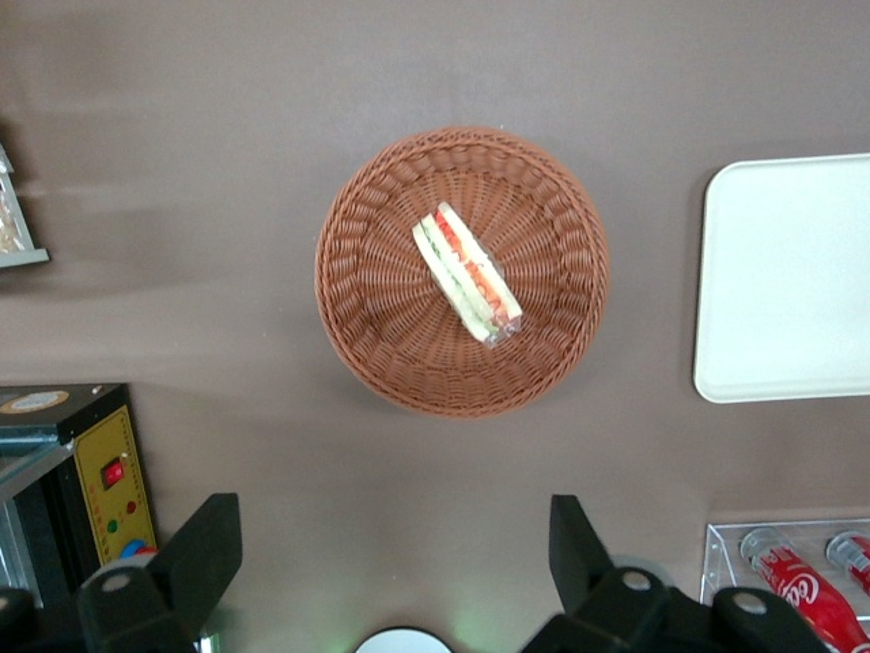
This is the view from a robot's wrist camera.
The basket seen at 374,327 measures 11in across.
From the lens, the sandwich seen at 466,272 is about 19in away.
